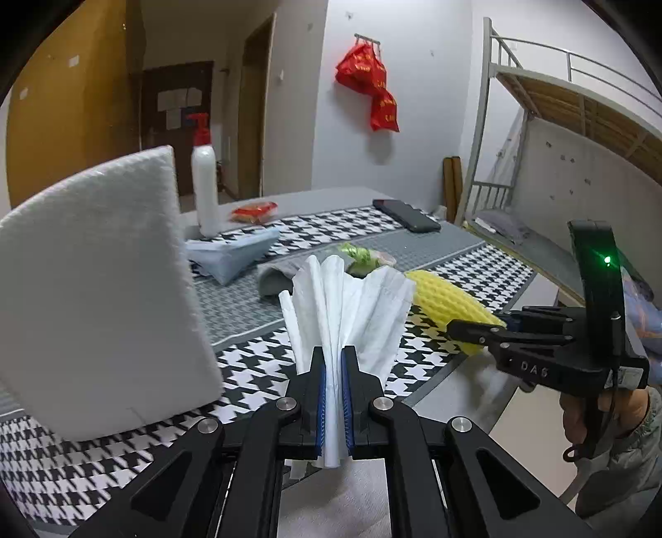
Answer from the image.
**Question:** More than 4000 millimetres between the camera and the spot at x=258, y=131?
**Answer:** Nope

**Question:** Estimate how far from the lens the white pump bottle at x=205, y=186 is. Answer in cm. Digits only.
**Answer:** 32.3

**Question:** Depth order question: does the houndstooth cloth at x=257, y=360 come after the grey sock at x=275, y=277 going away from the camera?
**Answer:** Nope

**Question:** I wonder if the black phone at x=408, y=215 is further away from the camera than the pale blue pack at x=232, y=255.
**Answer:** Yep

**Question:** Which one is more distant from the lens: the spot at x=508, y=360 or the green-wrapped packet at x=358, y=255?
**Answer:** green-wrapped packet at x=358, y=255

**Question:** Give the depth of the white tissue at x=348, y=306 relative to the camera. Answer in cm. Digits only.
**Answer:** 14.3

